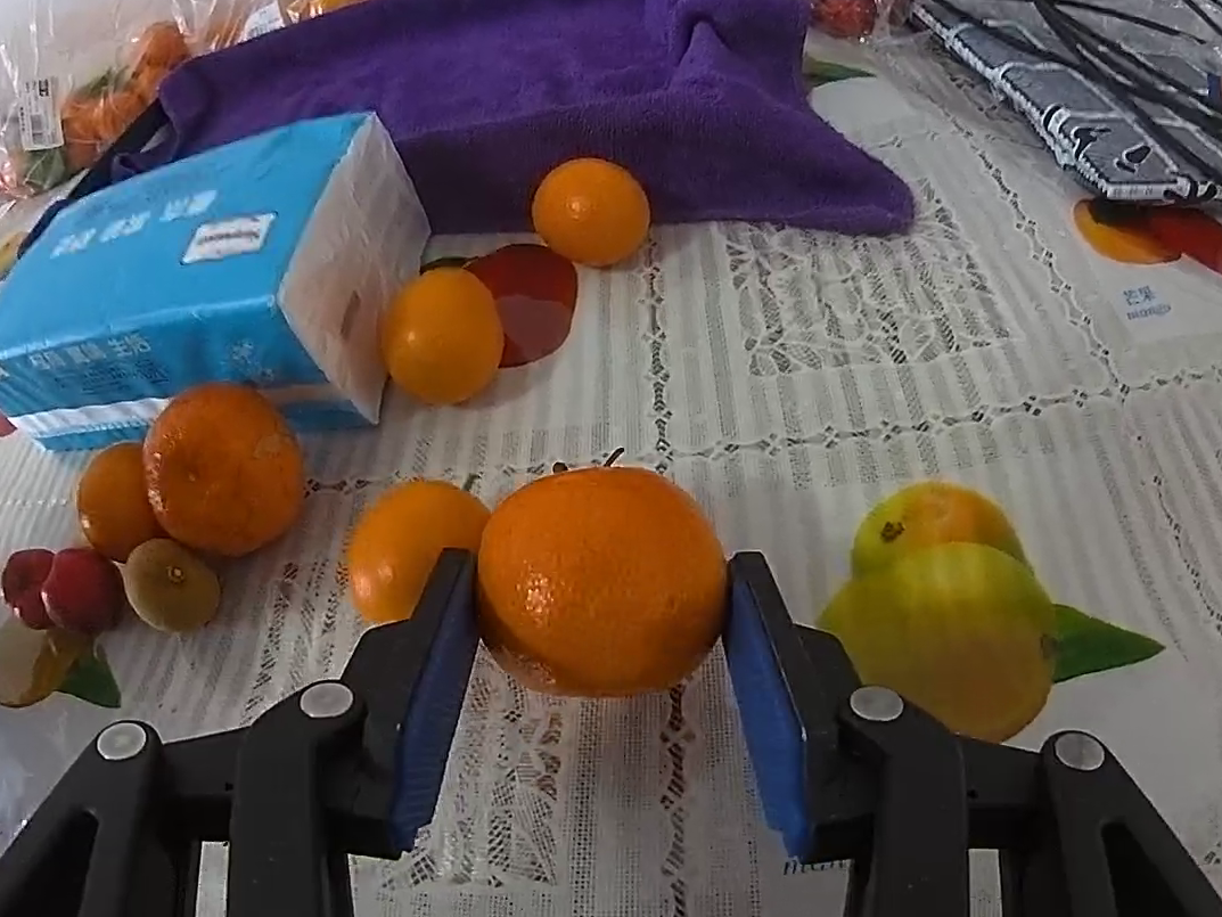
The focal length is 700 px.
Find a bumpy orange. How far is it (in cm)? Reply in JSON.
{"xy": [603, 570], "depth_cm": 10.0}
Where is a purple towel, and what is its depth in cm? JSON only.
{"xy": [451, 71], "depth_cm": 32.9}
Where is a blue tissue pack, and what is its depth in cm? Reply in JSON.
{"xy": [255, 261], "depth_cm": 15.2}
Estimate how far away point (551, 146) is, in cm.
20.9
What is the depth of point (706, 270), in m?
0.203
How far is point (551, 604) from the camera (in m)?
0.099
